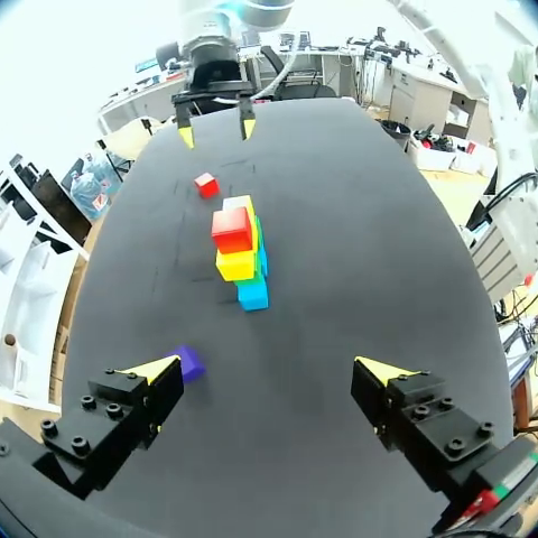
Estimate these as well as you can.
In the robot's view, is the red cube near (231, 232) wider than 1cm? Yes.
For reaching the red cube near (231, 232), does the purple cube near (192, 369) go up or down in the picture? up
